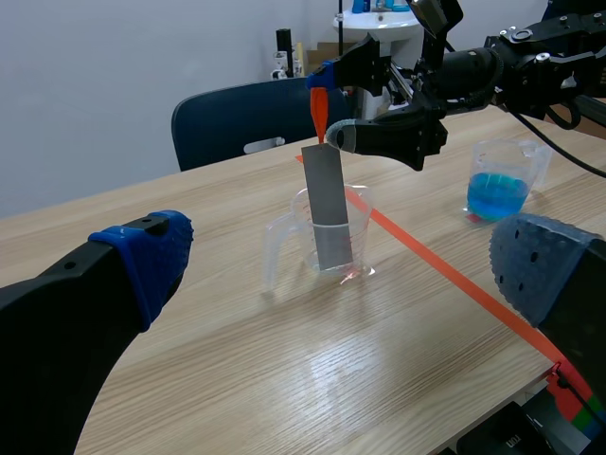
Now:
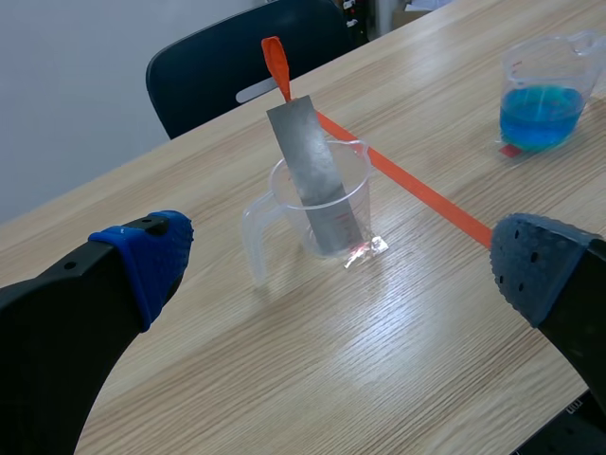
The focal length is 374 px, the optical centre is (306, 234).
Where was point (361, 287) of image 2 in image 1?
[353, 301]
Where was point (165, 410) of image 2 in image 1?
[176, 379]
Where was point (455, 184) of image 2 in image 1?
[431, 236]
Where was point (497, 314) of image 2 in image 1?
[460, 329]
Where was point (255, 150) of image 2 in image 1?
[265, 188]
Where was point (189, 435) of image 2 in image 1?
[198, 399]
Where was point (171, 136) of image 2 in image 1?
[182, 169]
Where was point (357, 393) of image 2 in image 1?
[347, 377]
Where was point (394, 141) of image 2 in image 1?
[383, 199]
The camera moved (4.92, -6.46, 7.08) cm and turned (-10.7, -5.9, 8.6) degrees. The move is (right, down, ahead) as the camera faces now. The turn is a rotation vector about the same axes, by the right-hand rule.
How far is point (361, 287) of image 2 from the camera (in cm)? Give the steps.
In image 1: (353, 301)
Lens distortion: small
Without the rotation = (353, 301) rotated by (10.7, 5.9, -8.6) degrees = (396, 221)
Disparity in y = 221 - 287 = -66 px
Pixels from centre = 221 - 234 = -13 px
Depth = (focal length × move down - pixels from centre × move ahead) / disparity = (374 × (-6.46) - (-13) × 7.08) / (-66) = (-2416.04 - (-92.04)) / (-66) = -2324 / (-66) = 35.2 cm
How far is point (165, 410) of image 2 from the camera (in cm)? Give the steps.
In image 1: (176, 379)
Lens distortion: small
Without the rotation = (176, 379) rotated by (10.7, 5.9, -8.6) degrees = (240, 314)
Disparity in y = 314 - 410 = -96 px
Pixels from centre = 314 - 234 = 80 px
Depth = (focal length × move down - pixels from centre × move ahead) / disparity = (374 × (-6.46) - 80 × 7.08) / (-96) = (-2416.04 - 566.4) / (-96) = -2982.44 / (-96) = 31.1 cm
